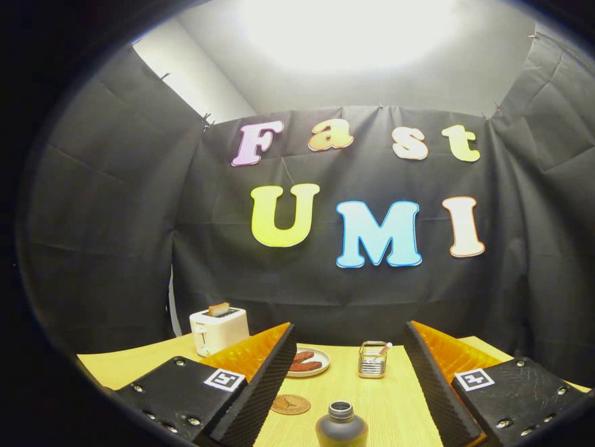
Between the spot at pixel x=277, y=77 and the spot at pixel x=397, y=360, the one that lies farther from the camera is the spot at pixel x=277, y=77.
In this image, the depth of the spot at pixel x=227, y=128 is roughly 132.4 centimeters.
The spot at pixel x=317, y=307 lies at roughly 79.0 centimeters from the camera.
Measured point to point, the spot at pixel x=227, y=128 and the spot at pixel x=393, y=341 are 163.1 centimeters apart.
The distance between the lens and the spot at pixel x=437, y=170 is 79.4 centimeters.
